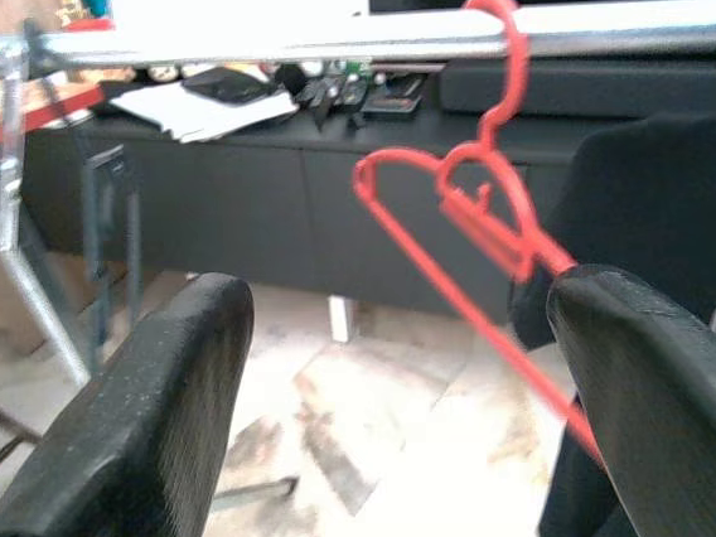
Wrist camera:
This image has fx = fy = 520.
distance camera pixel <202, 115>
About 91.8 cm.
How far is pixel <327, 352> from where the picture was taken?
Looks like 122.8 cm.
Determine the distance from pixel <609, 317> to pixel <327, 352>.
About 117.1 cm, straight-line.
Pixel <609, 317> vs pixel <6, 23>: is the first one nearer the camera? Answer yes or no.
Yes.
Checking: how far is pixel <6, 23> from pixel <155, 102>?
Somewhere around 49.0 cm.
Given pixel <155, 102> and pixel <130, 392>, return the one closer to the camera.
Pretty sure it's pixel <130, 392>.
